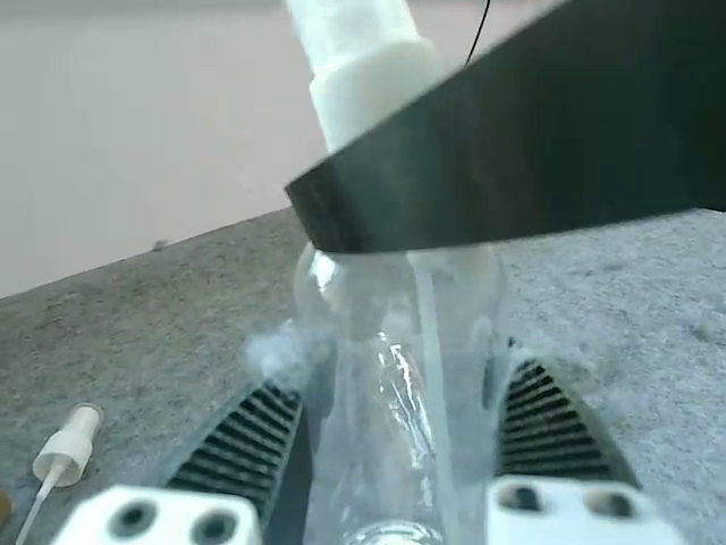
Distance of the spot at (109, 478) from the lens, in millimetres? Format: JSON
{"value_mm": 262}
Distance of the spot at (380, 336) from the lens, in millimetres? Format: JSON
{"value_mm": 129}
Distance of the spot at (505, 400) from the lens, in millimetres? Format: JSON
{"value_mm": 121}
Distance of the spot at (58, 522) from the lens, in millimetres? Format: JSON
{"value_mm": 240}
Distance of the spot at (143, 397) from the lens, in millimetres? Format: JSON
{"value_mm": 316}
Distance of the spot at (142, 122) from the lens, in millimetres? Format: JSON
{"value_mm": 426}
